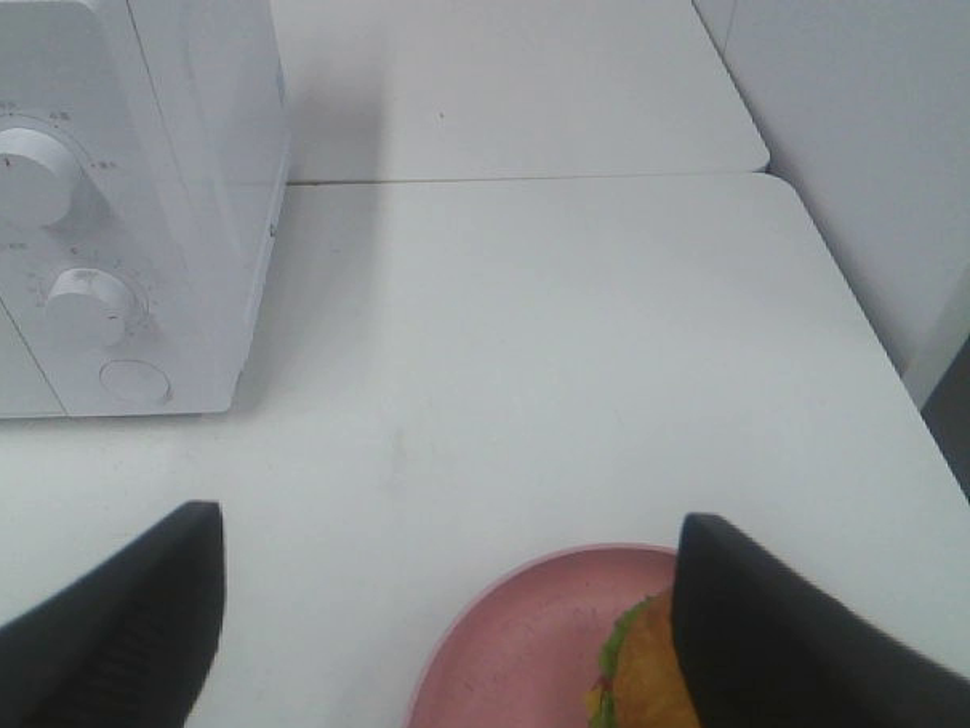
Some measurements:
<question>Should the arm shift up or down, in the image from its camera, to be aimed at the burger near (644,698)?</question>
<answer>Down, as the camera sees it.</answer>
<question>Should the arm shift up or down, in the image from its camera, to be aimed at the pink plate near (497,663)?</question>
<answer>Down, as the camera sees it.</answer>
<question>What distance along the pointing axis separates the jaws from the pink plate near (497,663), in inches?</question>
<answer>Around 7.3 inches to go.</answer>
<question>Determine whether the pink plate near (497,663) is positioned to the right of the gripper in the frame. Return a boolean.</question>
<answer>True</answer>
<question>Is the burger near (644,698) on the gripper's right or left side?</question>
<answer>For the burger near (644,698), it's right.</answer>
